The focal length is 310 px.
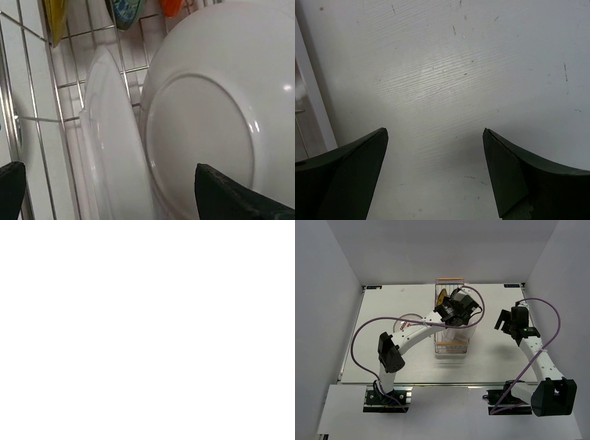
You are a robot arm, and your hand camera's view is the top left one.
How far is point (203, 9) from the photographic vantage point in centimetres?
22.7

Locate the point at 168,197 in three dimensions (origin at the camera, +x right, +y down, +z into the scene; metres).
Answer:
(0.017, 0.071, 0.244)

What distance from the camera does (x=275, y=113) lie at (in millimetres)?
172

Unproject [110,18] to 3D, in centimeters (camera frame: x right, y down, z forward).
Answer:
(-4.3, -10.6, 36.3)

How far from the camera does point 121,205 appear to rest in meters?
0.154

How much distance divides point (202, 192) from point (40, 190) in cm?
29.0

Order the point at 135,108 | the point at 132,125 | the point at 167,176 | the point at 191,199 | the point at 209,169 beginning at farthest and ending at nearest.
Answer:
the point at 135,108
the point at 167,176
the point at 191,199
the point at 132,125
the point at 209,169

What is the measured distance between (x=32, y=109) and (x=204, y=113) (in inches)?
9.90

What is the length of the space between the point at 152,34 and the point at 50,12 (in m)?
0.139

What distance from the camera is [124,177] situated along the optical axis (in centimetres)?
15.3

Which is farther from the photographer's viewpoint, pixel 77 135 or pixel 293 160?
pixel 77 135

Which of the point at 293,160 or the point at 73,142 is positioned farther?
the point at 73,142

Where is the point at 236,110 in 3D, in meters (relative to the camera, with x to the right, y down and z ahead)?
(0.052, 0.001, 0.186)

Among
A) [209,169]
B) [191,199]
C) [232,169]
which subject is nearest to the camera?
[209,169]

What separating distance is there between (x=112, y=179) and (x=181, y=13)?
0.830 ft

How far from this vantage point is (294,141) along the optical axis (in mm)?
166

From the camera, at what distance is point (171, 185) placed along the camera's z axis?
23.9cm

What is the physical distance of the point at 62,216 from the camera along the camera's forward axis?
363 mm

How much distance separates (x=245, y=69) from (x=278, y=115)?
0.033 metres

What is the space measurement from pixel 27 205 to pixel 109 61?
0.432 feet

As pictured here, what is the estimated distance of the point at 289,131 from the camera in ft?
0.549

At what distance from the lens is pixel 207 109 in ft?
0.671

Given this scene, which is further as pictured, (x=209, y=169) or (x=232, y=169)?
(x=232, y=169)
